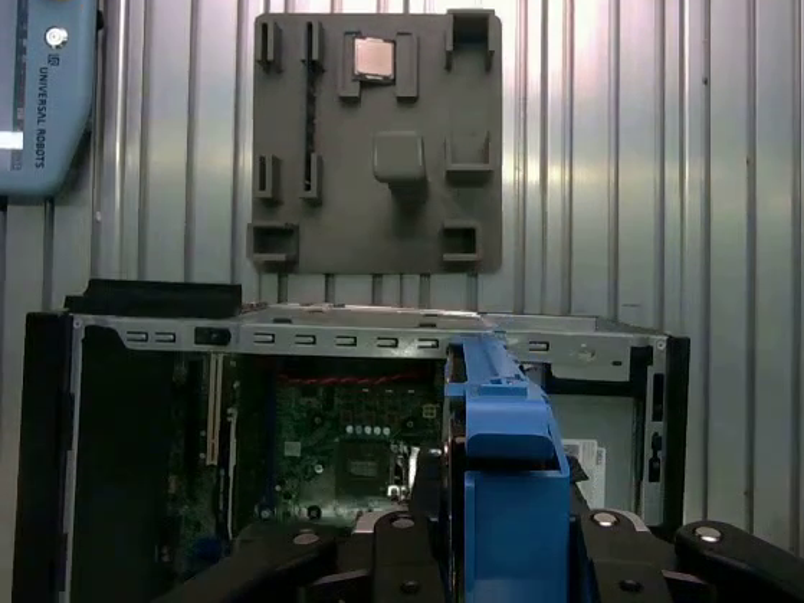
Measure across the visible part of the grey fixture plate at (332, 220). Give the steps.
Physical span ≈ 21.9 cm
Edge pixels: (374, 13), (374, 274)
Span in the image = 274 − 13 = 261 px
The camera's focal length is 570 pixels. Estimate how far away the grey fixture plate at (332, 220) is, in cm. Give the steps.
Distance from the camera = focal length × physical span ÷ span in the image = 570 × 21.9 ÷ 261 = 47.8 cm
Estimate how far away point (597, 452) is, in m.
0.322
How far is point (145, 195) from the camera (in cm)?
48.2
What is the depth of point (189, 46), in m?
0.485
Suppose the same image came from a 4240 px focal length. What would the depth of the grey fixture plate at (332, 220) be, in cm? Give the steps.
Distance from the camera = focal length × physical span ÷ span in the image = 4240 × 21.9 ÷ 261 = 355.8 cm
